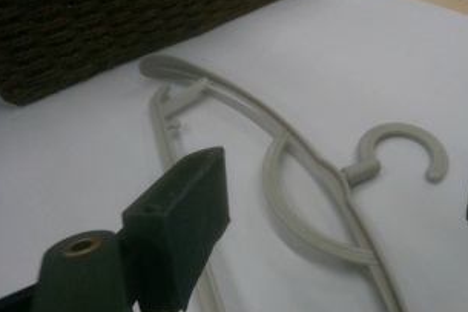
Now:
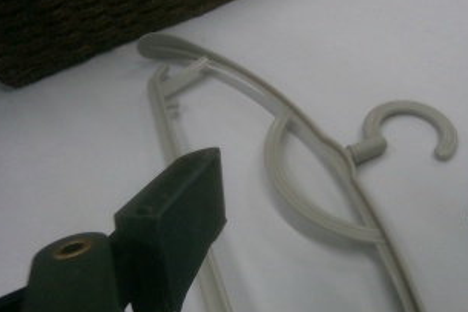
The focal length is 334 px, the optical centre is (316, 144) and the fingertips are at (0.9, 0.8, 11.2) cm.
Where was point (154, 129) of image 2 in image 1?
[155, 149]
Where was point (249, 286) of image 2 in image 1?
[247, 306]
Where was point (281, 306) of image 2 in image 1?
out of view
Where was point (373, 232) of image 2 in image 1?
[367, 254]
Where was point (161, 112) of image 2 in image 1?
[162, 132]
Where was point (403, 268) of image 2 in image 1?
[395, 288]
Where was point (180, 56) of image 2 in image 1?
[181, 76]
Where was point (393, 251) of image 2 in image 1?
[386, 272]
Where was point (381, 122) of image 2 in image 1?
[375, 144]
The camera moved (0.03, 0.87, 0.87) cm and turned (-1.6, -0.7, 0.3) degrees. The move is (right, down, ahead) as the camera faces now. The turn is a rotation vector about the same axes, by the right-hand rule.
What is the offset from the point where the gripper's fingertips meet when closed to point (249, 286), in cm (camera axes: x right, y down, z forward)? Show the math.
Match in image 1: (247, 306)
Lens distortion: small
Without the rotation = (247, 306) rotated by (1.6, 0.7, -0.3) degrees = (253, 295)
Parallax in y = 295 - 286 = 9 px, too small to triangulate
Estimated depth: about 17.1 cm
Right of the camera = (x - centre x) * depth / focal length = (249 - 316) * 17.1 / 334 = -3.4 cm
Down from the camera = (y - centre y) * depth / focal length = (286 - 144) * 17.1 / 334 = 7.3 cm
Offset = (right, down, depth) - fingertips = (-3.4, 7.3, 17.1) - (0.9, 0.8, 11.2) = (-4.3, 6.5, 5.9) cm
Between the fingers? no
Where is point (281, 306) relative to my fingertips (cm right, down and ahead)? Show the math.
Match in image 1: out of view, so can't triangulate
Estimated depth: about 16.3 cm
Right of the camera = (x - centre x) * depth / focal length = (281 - 316) * 16.3 / 334 = -1.7 cm
Down from the camera = (y - centre y) * depth / focal length = (306 - 144) * 16.3 / 334 = 7.9 cm
Offset = (right, down, depth) - fingertips = (-1.7, 7.9, 16.3) - (0.9, 0.8, 11.2) = (-2.6, 7.1, 5.1) cm
Between the fingers? no
